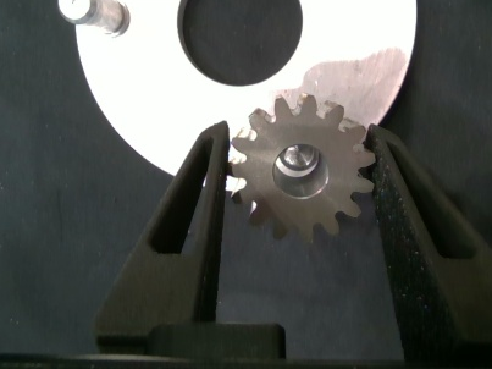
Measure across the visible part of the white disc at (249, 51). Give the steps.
Real size ≈ 13.3 cm
Edges: (79, 51), (410, 51)
Size in the image = 410 - 79 = 331 px
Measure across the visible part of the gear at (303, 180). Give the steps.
Real size ≈ 4.0 cm
Edges: (303, 94), (303, 237)
Size in the image = 237 - 94 = 143 px
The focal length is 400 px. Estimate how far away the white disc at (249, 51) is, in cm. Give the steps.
Depth = focal length · real size / size in the image = 400 · 13.3 / 331 = 16.1 cm
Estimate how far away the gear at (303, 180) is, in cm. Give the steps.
Depth = focal length · real size / size in the image = 400 · 4.0 / 143 = 11.2 cm
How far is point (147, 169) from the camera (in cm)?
17.6
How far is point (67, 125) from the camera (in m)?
0.18
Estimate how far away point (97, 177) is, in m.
0.18
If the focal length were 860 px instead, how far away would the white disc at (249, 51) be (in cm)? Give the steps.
Depth = focal length · real size / size in the image = 860 · 13.3 / 331 = 34.6 cm
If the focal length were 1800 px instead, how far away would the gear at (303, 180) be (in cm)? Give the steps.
Depth = focal length · real size / size in the image = 1800 · 4.0 / 143 = 50.3 cm
